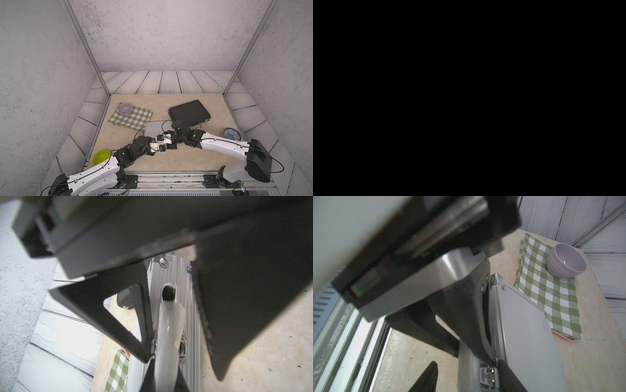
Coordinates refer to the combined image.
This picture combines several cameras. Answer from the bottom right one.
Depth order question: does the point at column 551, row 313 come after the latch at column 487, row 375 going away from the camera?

yes

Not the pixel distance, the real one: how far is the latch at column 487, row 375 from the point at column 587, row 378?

Straight line: 363mm.

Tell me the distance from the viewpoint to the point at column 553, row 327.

291mm from the camera.

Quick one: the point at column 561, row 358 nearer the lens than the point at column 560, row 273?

yes

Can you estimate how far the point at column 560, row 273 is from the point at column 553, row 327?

Looks like 166mm.

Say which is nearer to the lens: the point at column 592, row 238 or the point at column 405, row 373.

The point at column 405, row 373 is closer to the camera.

